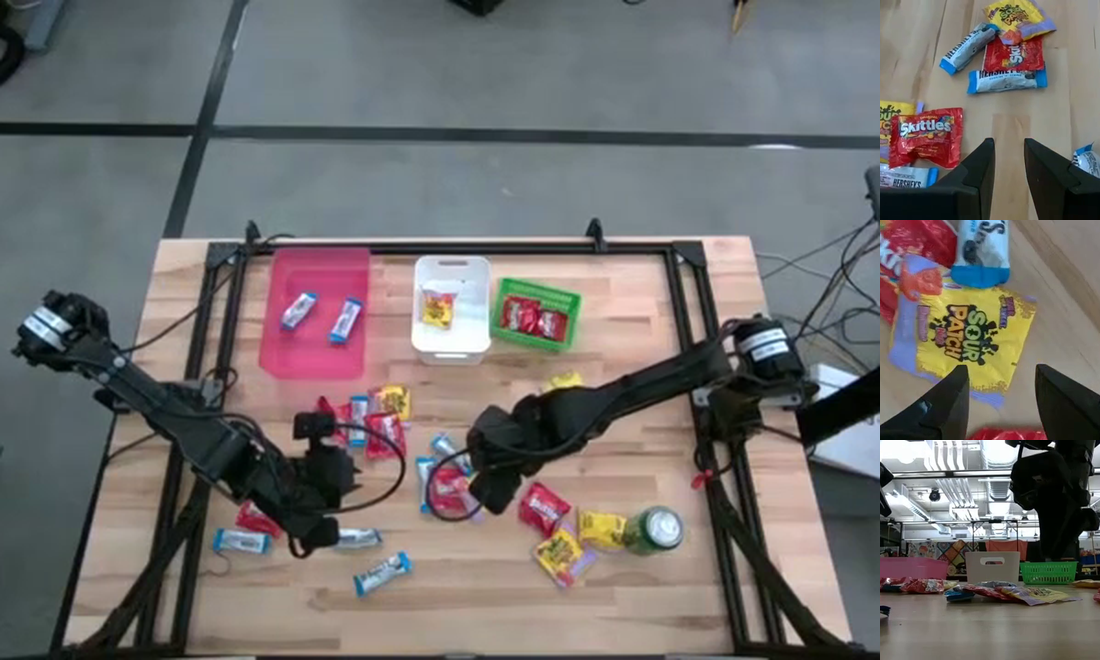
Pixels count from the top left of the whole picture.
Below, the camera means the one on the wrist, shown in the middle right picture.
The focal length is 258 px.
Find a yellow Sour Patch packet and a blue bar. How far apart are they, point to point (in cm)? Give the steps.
Yellow Sour Patch packet: pixel (961, 336), depth ~ 15.3 cm
Blue bar: pixel (984, 233), depth ~ 13.3 cm
Difference across the image ~ 5.5 cm
Depth difference = 15.3 - 13.3 = 2.0 cm
Distance = sqrt(difference across the image**2 + depth difference**2) = sqrt(5.5**2 + 2.0**2) = 5.9 cm
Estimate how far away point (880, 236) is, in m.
0.145
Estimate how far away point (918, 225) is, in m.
0.144
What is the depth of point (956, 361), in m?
0.160
